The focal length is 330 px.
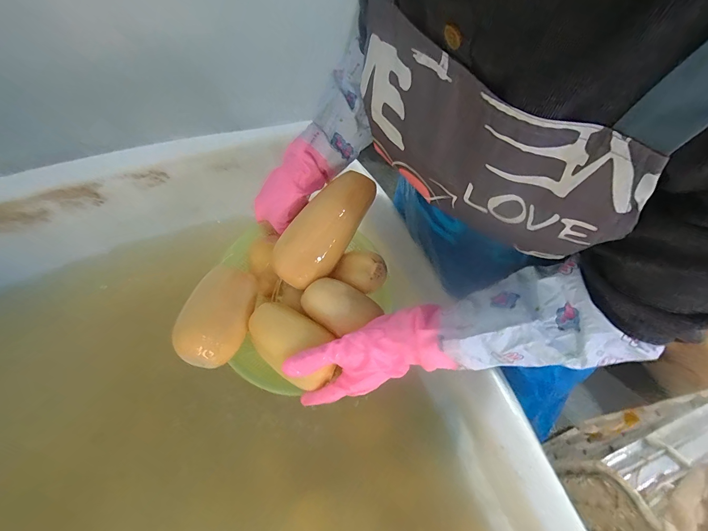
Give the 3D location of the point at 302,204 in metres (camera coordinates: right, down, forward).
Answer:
(-0.075, -0.089, 0.485)

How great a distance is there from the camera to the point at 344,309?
1.357ft

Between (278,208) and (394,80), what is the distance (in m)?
0.26

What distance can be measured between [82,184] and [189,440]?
593 millimetres

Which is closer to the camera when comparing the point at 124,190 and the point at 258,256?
the point at 258,256

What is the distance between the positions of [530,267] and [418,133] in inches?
6.93

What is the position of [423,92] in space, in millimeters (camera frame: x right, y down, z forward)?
(48, -119, 227)

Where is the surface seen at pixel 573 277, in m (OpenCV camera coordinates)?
(0.182, 0.010, 0.276)

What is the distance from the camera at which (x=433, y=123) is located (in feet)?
0.77

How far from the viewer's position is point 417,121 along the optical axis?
0.810 feet

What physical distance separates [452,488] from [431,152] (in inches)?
24.28

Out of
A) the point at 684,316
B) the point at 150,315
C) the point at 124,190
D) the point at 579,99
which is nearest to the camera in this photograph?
the point at 579,99

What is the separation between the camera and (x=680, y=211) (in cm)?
17.9

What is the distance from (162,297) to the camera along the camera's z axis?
0.95 m

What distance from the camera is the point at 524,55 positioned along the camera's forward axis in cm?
15.5

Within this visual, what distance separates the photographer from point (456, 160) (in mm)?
229

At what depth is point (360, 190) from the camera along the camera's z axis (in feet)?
1.47

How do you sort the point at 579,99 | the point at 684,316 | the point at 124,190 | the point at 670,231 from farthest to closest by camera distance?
the point at 124,190 → the point at 684,316 → the point at 670,231 → the point at 579,99

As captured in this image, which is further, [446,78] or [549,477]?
[549,477]

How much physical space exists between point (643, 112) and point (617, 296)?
0.514ft

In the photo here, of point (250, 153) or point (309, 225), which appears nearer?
point (309, 225)

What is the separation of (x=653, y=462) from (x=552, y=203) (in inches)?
21.31

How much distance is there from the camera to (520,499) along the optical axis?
404 mm
